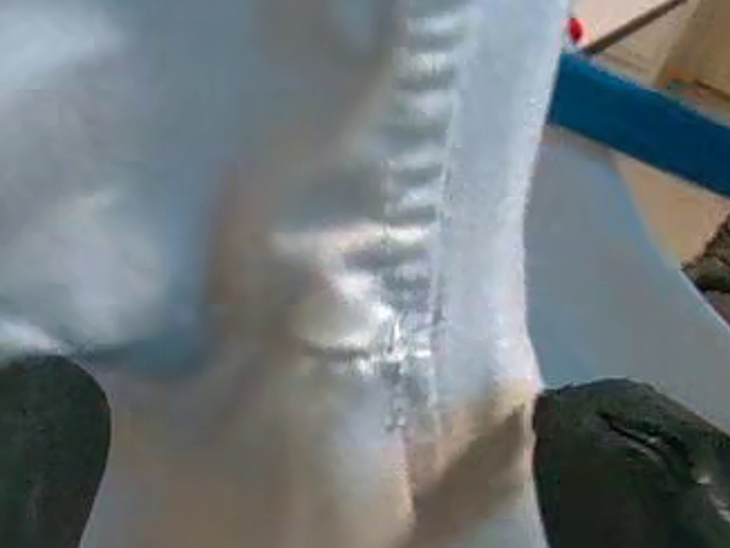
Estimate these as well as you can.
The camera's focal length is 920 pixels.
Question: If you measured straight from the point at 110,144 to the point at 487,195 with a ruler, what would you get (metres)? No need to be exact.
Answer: 0.04 metres

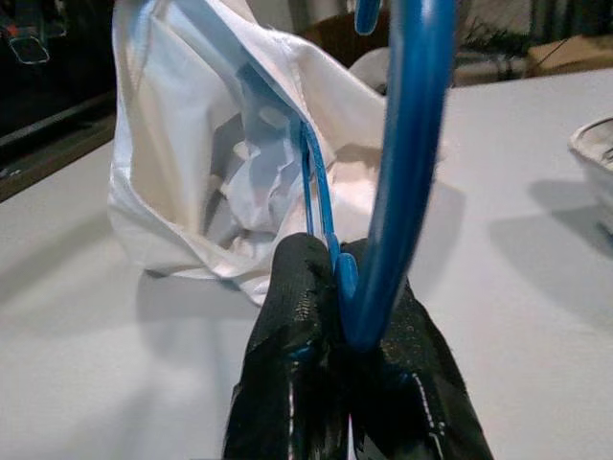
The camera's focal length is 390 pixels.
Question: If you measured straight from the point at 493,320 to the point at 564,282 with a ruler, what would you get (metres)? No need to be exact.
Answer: 0.05 metres

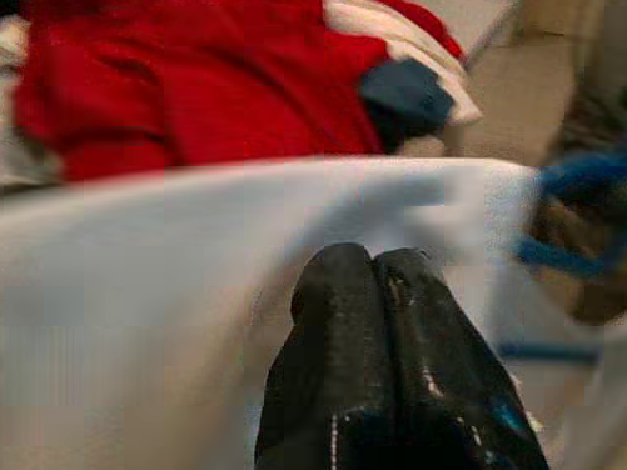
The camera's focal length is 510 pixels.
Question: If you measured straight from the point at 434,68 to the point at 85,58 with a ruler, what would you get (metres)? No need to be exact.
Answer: 0.35 metres

